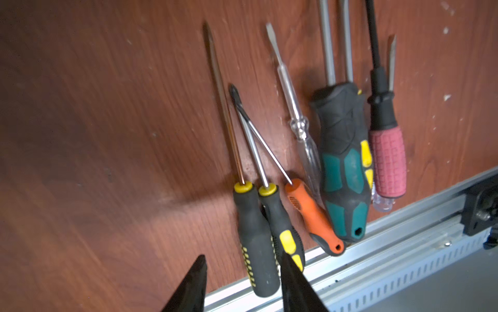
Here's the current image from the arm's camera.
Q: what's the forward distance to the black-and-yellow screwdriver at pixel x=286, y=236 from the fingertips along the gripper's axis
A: 1.5 inches
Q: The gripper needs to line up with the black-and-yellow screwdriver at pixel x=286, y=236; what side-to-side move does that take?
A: 1.3 inches right
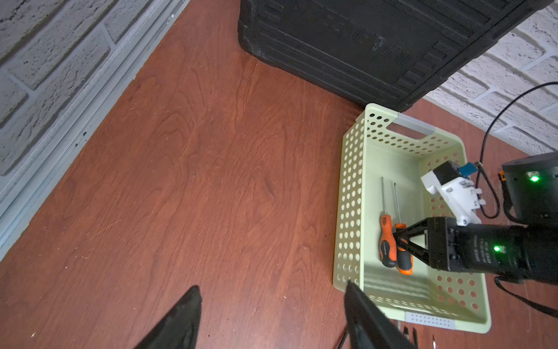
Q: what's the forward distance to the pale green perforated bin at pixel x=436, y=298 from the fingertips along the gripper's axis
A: 5.8 inches
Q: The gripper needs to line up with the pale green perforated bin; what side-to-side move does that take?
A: 10.9 inches right
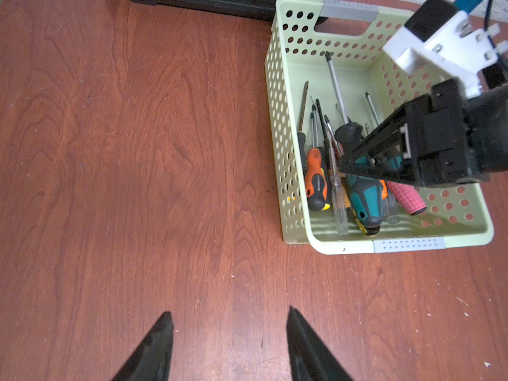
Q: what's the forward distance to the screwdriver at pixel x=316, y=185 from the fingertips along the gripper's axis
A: 6.4 inches
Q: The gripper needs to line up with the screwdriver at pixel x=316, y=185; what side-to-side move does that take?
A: 3.9 inches right
